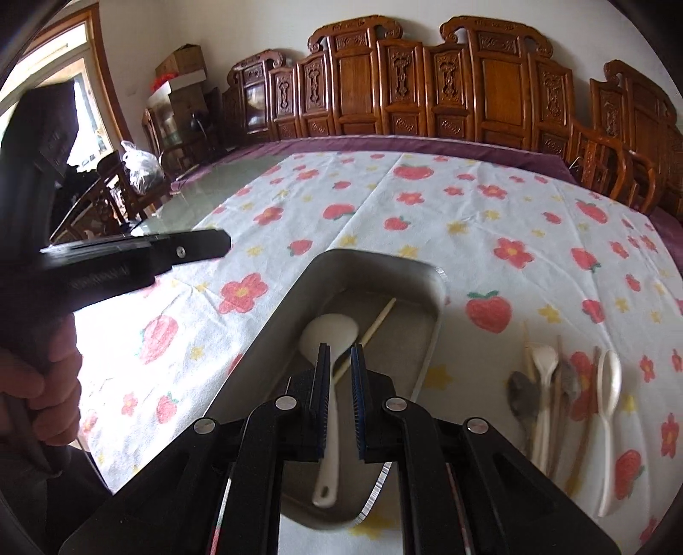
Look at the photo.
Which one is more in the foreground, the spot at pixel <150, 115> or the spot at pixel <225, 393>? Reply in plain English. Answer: Looks like the spot at pixel <225, 393>.
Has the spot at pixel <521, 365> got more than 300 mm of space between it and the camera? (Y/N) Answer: N
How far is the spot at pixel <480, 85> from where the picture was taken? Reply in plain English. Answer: It's roughly 751 mm from the lens.
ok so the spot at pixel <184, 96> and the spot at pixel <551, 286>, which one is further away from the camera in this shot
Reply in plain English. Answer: The more distant is the spot at pixel <184, 96>.
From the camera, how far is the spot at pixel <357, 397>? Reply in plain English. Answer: It's roughly 86 mm from the lens.
